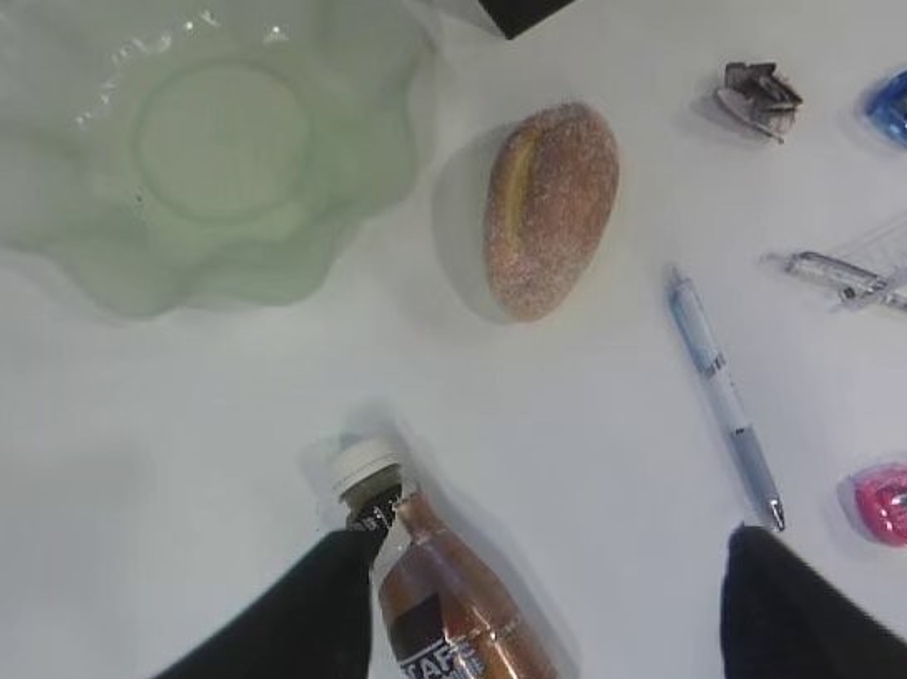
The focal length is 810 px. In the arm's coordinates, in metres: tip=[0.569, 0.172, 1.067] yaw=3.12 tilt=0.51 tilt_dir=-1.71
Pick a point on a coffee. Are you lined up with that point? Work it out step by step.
Coffee: pixel (467, 656)
Where the gripper would land: (496, 514)
Error right in the image ≈ -0.013 m
Error up in the image ≈ -0.057 m
Image right, in the arm's axes = (cos(yaw), sin(yaw)) = (cos(3.12), sin(3.12)) = (-1.000, 0.022)
Image up, in the arm's axes = (-sin(yaw), cos(yaw)) = (-0.022, -1.000)
Move = error right × image right + error up × image up = -0.013 × (-1.000, 0.022) + (-0.057) × (-0.022, -1.000) = (0.014, 0.057) m
Target = tip + move = (0.569, 0.172) + (0.014, 0.057) = (0.583, 0.229) m
Length of the move = √(0.014² + 0.057²) = 0.059 m
Lined up (within 0.02 m)? 0.059 ≥ 0.02, so no
